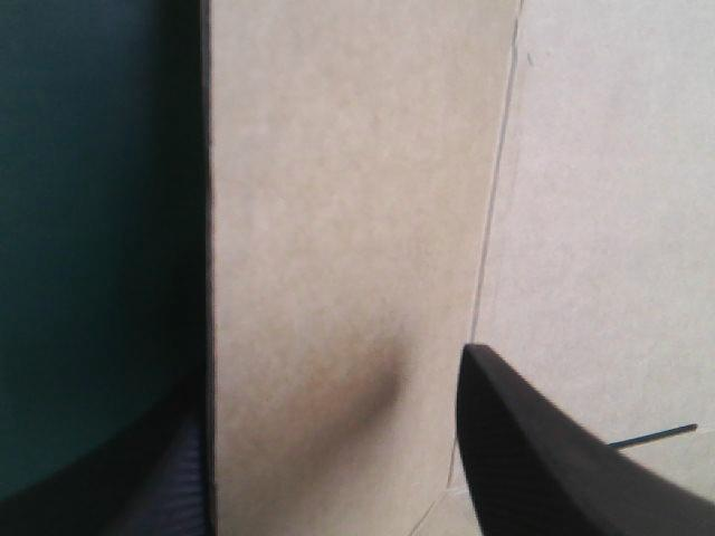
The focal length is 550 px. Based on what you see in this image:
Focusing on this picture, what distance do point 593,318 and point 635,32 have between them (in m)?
0.096

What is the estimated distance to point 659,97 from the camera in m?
0.179

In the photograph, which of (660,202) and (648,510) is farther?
(660,202)

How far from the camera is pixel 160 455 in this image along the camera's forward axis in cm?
7.5

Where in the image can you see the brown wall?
[348,201]

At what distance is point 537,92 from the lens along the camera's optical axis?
0.160 meters

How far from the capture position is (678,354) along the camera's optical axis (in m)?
0.225

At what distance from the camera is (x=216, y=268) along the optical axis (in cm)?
8.0

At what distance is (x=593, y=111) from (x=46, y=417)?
0.554ft

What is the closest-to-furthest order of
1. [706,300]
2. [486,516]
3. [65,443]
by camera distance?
[486,516], [65,443], [706,300]

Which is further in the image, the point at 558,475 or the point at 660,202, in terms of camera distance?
the point at 660,202

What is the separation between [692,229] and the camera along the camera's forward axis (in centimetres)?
20.5

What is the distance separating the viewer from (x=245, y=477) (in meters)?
0.095

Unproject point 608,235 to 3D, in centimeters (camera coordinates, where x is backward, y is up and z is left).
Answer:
(-18.9, 0.2, -8.7)

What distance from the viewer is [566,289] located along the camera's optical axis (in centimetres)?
18.9

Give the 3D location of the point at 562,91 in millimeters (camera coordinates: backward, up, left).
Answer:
(-163, 44, -61)

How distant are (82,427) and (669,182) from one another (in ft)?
0.637
